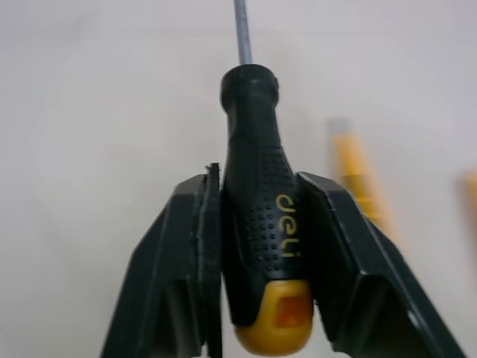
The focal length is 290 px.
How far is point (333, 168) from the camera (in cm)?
17.0
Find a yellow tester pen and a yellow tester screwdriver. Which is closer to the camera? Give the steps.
Yellow tester pen: at (353, 173), depth ≈ 16.7 cm
Yellow tester screwdriver: at (269, 294), depth ≈ 6.6 cm
Comparison: 6.6 < 16.7
Answer: yellow tester screwdriver
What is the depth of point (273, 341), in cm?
6.6
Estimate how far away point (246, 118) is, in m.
0.094
